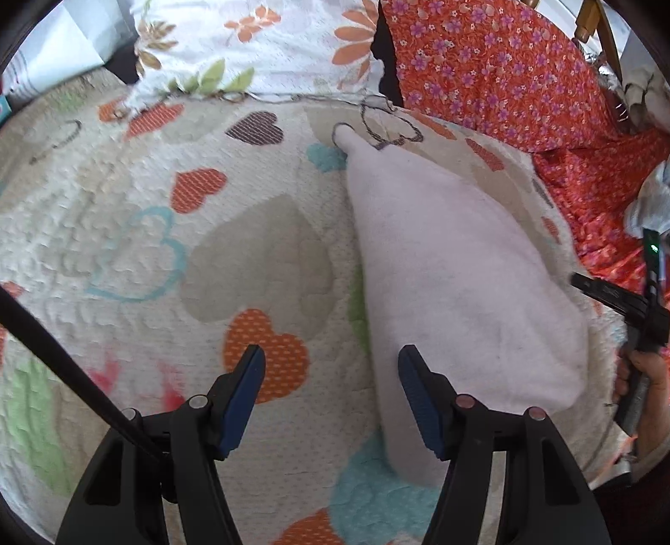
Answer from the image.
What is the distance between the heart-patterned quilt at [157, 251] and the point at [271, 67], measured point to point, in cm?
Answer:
around 30.0 cm
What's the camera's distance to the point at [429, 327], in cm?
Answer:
around 13.0 cm
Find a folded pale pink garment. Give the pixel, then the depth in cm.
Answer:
[454, 277], 14.3 cm
